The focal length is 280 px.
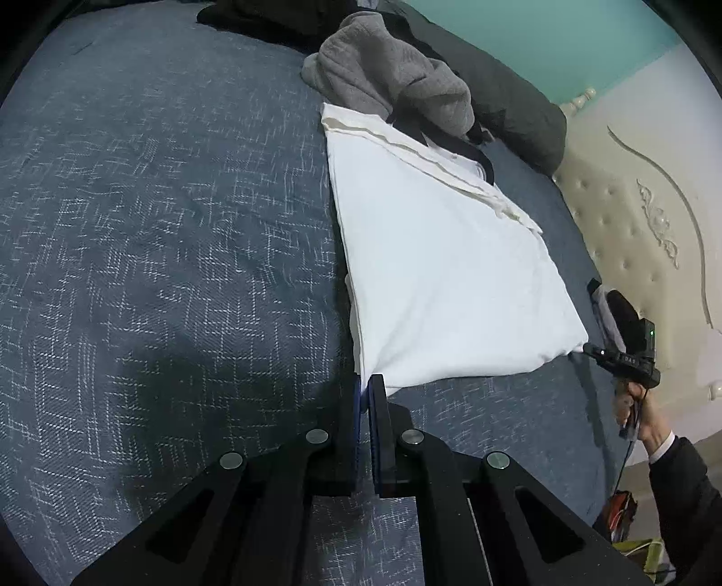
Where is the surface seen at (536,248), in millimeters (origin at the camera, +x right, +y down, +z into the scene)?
(336, -112, 455)

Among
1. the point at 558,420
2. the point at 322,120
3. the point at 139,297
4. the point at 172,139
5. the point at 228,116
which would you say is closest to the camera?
the point at 139,297

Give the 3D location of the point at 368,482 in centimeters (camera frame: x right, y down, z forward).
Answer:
(0.4, 11.0, 15.0)

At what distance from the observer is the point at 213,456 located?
0.111 meters

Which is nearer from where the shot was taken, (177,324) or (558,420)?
(177,324)

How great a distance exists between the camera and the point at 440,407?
205 mm

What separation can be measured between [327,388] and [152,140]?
0.230 meters

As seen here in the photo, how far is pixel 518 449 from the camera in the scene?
242 mm

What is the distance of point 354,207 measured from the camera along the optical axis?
0.226 meters

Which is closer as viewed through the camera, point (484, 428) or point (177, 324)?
point (177, 324)

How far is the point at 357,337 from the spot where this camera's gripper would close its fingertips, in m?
0.049

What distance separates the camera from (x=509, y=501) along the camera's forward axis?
0.177ft

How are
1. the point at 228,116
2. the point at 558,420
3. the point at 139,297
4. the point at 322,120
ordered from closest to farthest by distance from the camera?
the point at 139,297 < the point at 228,116 < the point at 322,120 < the point at 558,420

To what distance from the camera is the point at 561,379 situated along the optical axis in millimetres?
356

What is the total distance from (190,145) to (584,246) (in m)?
1.468

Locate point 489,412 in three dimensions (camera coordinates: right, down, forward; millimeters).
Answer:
(123, 102, 236)

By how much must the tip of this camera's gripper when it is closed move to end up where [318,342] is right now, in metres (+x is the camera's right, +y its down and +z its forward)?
(-0.026, -0.013, 0.040)

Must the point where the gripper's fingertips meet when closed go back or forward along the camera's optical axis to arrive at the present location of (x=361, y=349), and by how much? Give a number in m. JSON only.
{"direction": "forward", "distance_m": 0.042}

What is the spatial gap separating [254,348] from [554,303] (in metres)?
0.475

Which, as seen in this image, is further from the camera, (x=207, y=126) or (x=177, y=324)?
(x=207, y=126)

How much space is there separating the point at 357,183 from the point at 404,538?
29.3cm

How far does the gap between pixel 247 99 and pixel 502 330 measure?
1.223 ft

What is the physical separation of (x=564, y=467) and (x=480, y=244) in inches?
14.38

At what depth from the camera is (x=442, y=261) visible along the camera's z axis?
0.260 metres

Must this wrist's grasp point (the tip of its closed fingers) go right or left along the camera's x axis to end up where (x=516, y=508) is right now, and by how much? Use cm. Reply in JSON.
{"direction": "right", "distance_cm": 4.1}

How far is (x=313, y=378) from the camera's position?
0.159 metres

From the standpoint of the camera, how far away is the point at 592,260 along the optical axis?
3.310 ft
